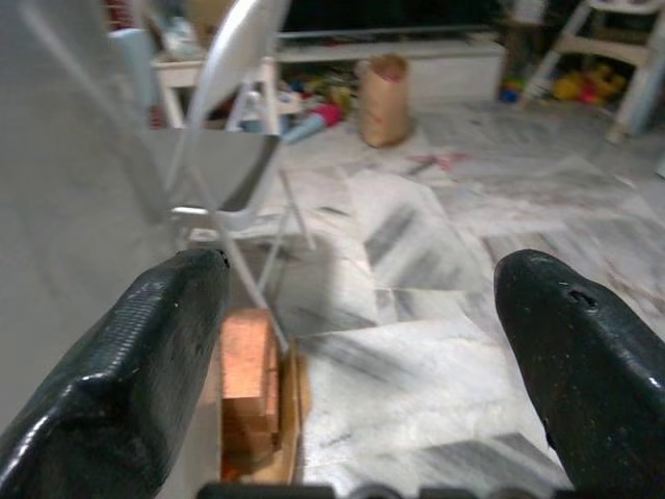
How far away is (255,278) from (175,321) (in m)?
1.158

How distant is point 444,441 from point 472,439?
5.7 cm

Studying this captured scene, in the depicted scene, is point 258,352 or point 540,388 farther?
point 258,352

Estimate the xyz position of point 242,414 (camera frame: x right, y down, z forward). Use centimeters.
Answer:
(-16.2, 28.5, 73.3)

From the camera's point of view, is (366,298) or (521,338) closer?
(521,338)

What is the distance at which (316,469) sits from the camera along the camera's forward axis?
0.804 m

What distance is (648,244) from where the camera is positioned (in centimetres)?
129.7

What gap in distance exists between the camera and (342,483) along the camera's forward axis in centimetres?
78.4

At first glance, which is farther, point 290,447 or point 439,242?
point 439,242

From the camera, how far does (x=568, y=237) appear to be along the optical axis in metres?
1.332

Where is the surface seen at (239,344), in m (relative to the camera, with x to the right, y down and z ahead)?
(-0.180, 0.177, 0.790)

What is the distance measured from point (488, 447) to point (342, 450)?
0.287m

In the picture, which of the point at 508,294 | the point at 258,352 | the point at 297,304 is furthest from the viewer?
the point at 297,304

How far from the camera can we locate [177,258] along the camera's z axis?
8.6 cm

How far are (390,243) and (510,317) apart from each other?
123.4 cm

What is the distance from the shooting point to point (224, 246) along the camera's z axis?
2.618 feet

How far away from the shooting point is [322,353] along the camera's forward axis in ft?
3.278

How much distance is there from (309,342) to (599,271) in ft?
2.792

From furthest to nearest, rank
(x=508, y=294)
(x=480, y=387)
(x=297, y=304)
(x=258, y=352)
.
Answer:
(x=297, y=304) > (x=480, y=387) > (x=258, y=352) > (x=508, y=294)

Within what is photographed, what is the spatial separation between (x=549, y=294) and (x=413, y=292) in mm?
1094

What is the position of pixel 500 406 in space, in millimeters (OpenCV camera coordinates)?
(346, 333, 894)

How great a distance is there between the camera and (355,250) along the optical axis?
130.0 centimetres

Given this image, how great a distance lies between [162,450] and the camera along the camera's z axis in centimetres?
6.7
